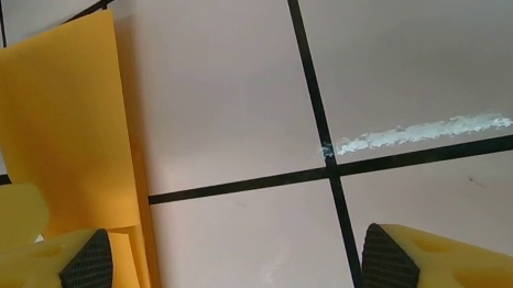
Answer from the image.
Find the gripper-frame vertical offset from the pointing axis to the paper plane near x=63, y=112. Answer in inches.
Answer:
down 1.3
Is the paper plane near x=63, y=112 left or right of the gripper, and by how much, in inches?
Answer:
left 3.3
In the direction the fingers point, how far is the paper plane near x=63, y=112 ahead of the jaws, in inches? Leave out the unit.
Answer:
4.7
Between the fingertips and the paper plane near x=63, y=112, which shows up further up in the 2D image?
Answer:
the paper plane near x=63, y=112
